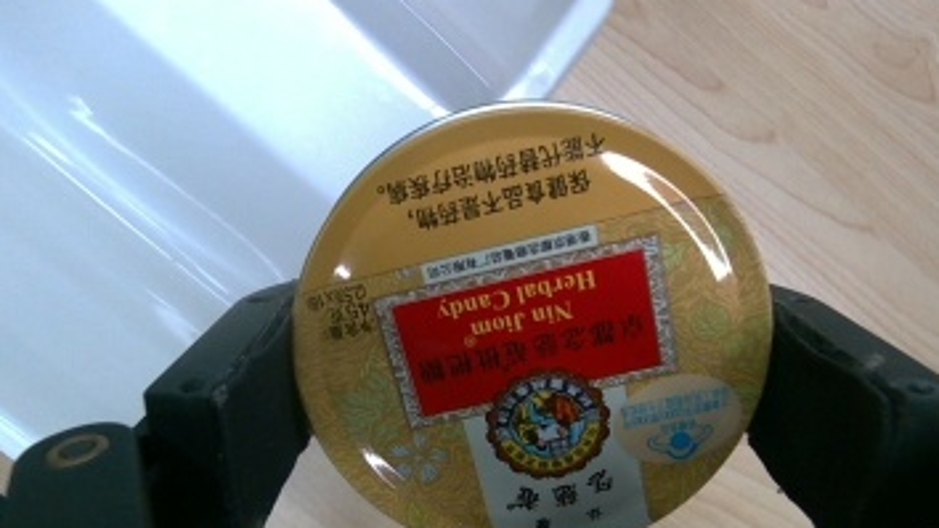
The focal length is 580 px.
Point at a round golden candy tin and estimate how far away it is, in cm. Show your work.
Pixel: (534, 309)
Opposite edges: (295, 329), (770, 329)
Apparent size = 770 − 295 = 475 px
Actual size ≈ 6.5 cm
Distance from the camera = focal length × actual size ÷ apparent size = 580 × 6.5 ÷ 475 = 7.9 cm
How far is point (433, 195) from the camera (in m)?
0.07
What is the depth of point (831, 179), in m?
0.26
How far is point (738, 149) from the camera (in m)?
0.26
